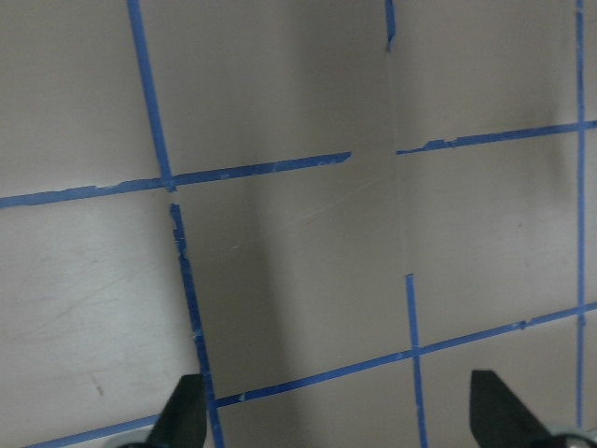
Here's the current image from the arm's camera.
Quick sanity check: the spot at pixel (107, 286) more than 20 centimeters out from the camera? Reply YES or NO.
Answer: YES
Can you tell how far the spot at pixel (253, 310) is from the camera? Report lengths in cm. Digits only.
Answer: 45.3
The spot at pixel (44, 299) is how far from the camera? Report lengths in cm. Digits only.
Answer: 39.7
